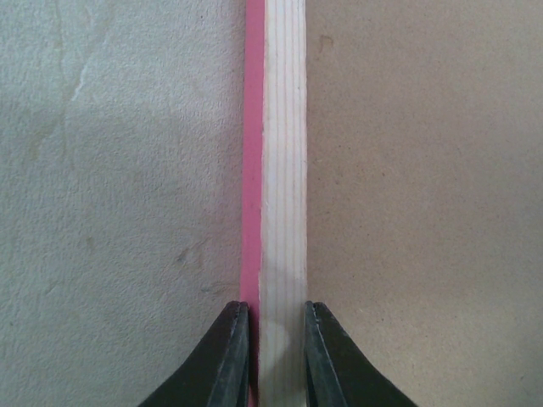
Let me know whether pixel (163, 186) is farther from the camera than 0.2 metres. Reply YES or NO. NO
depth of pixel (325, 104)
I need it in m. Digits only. 0.112
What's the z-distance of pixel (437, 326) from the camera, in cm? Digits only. 12.0
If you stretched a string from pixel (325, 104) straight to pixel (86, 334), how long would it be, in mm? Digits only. 99
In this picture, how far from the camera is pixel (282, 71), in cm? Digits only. 9.7
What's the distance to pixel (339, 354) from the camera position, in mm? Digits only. 62
